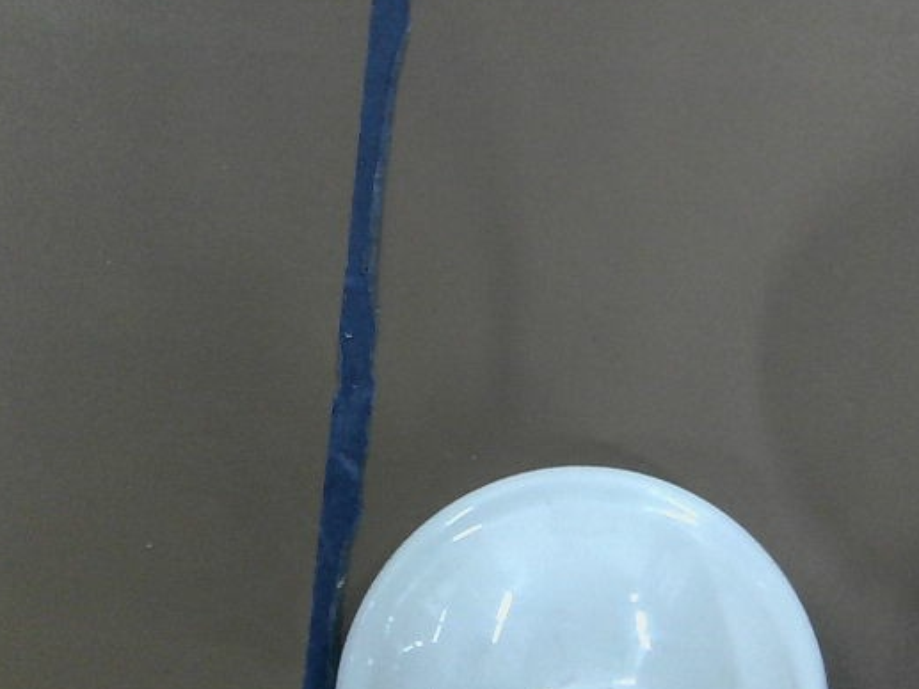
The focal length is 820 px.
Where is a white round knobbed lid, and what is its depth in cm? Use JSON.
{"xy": [582, 620], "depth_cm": 18.5}
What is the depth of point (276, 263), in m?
0.201
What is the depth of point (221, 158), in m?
0.203
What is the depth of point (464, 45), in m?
0.204
